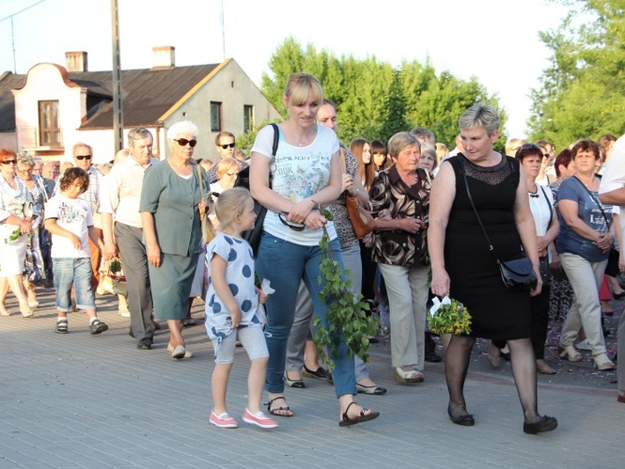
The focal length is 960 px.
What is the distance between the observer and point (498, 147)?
55517 mm

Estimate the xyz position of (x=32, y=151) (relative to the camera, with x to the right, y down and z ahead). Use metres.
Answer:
(-16.40, -4.84, 56.59)

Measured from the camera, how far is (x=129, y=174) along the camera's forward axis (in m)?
10.1

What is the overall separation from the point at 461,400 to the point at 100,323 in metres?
5.51

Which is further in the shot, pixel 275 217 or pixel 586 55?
pixel 586 55

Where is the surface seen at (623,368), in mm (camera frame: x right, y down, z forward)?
(2269, 980, 7019)

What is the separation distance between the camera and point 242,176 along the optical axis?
7195 millimetres

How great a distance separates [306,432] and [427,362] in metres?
3.20

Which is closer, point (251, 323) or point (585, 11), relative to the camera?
point (251, 323)

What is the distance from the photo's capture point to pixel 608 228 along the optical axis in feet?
30.5

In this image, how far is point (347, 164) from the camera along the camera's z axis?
301 inches

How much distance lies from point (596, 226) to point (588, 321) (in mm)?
953

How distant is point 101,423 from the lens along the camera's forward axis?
21.1ft

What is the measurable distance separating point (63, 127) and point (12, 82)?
8774 mm

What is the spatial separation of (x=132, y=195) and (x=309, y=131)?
4.11m

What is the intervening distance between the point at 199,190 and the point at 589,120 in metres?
33.1

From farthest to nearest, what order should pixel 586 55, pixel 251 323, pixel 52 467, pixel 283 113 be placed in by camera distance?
pixel 283 113 > pixel 586 55 > pixel 251 323 > pixel 52 467

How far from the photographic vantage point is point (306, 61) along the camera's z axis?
6850 centimetres

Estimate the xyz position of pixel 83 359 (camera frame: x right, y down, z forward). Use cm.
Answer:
(-219, 119, 922)

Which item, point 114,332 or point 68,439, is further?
point 114,332

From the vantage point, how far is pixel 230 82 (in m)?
57.5

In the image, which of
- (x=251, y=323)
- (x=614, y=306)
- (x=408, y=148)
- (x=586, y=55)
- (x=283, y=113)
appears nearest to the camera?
(x=251, y=323)

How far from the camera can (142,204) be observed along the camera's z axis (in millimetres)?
9137
